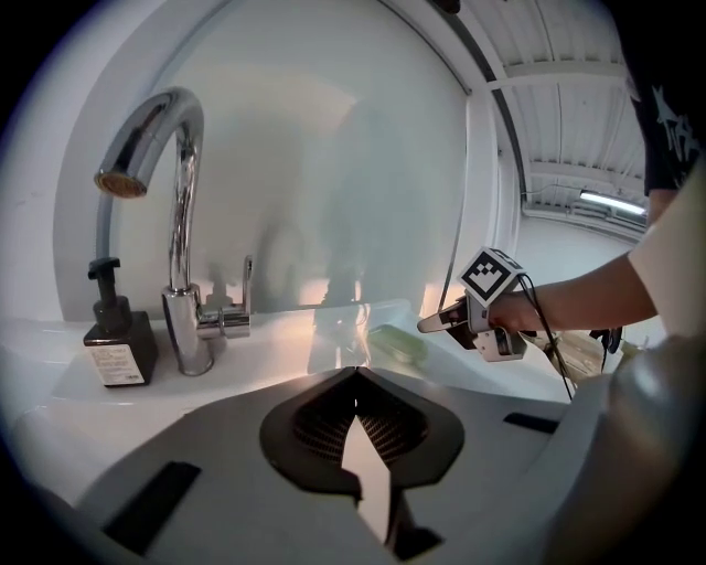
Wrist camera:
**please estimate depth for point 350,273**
51.7 centimeters.

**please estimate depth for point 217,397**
13.0 centimeters.

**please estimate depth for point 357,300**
55.8 centimeters.

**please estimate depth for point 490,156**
80.3 centimeters.

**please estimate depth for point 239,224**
30.9 centimeters.

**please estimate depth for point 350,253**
50.2 centimeters.

